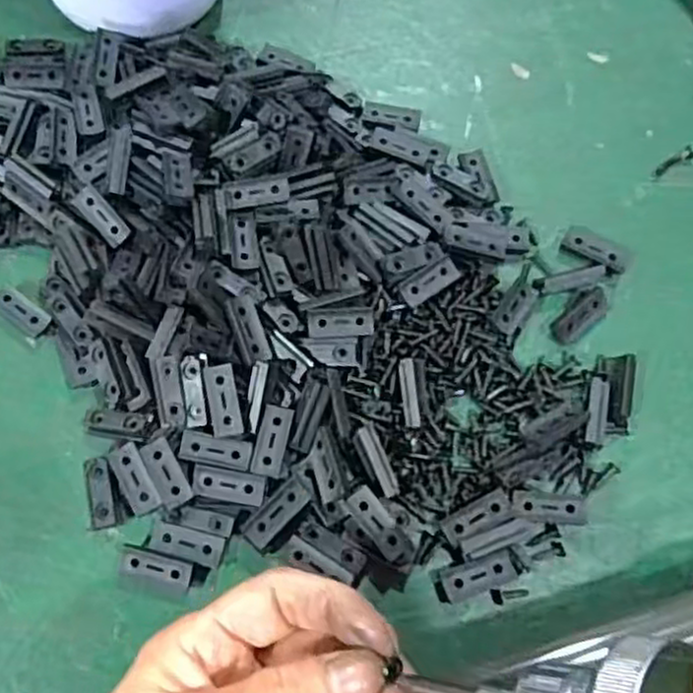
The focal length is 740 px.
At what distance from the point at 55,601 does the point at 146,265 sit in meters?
0.171

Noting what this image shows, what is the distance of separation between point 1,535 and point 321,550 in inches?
6.17

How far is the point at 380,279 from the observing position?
392mm

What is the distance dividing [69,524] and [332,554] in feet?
0.424

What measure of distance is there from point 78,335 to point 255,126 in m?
0.150

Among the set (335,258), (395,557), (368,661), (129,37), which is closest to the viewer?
(368,661)

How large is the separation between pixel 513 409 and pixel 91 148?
0.266 m

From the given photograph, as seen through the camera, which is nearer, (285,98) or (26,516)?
(26,516)

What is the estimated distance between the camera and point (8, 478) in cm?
35.5

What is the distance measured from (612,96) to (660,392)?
0.193 m

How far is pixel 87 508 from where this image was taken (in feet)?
1.154

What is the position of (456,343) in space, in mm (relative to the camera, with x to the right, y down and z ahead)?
(54, -2, 393)

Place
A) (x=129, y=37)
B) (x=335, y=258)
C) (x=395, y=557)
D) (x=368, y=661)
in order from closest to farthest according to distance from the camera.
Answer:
(x=368, y=661)
(x=395, y=557)
(x=335, y=258)
(x=129, y=37)

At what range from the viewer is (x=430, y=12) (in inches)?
19.30

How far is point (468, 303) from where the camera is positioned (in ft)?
1.324

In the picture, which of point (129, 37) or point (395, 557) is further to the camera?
point (129, 37)

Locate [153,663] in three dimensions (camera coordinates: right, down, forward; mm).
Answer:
(-63, 101, 228)

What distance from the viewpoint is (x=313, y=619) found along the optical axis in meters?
0.235

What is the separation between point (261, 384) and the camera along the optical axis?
360 millimetres

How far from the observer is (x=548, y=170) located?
1.478 ft

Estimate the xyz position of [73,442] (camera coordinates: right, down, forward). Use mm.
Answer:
(-141, 49, 361)

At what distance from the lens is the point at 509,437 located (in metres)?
0.380
